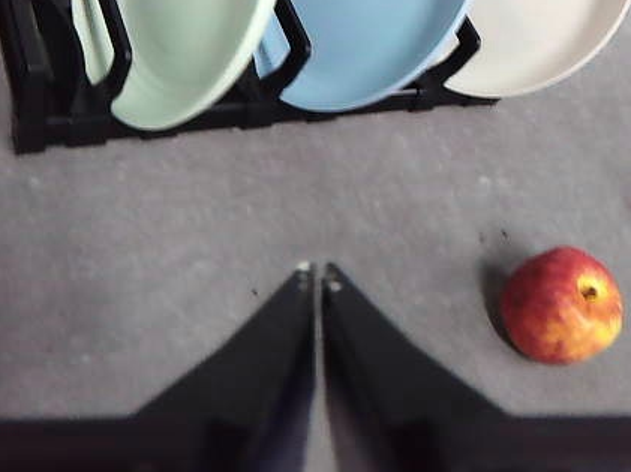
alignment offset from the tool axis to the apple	right: 6.1 inches, then down: 6.9 inches
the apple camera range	17.2 inches
